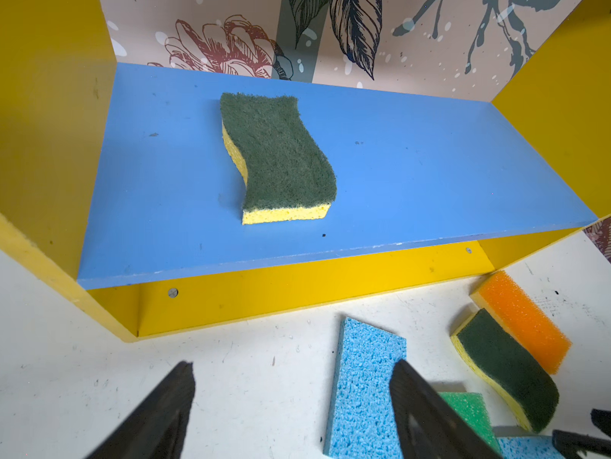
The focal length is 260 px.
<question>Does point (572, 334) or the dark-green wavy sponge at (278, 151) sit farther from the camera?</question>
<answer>point (572, 334)</answer>
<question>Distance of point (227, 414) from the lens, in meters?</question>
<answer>approx. 0.238 meters</answer>
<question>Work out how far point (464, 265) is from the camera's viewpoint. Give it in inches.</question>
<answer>approx. 15.9 inches</answer>
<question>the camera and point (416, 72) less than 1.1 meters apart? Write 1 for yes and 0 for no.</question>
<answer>1</answer>
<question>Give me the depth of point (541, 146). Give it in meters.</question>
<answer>approx. 0.353 meters</answer>
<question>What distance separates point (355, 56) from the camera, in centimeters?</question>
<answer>approx. 51.8 centimeters</answer>
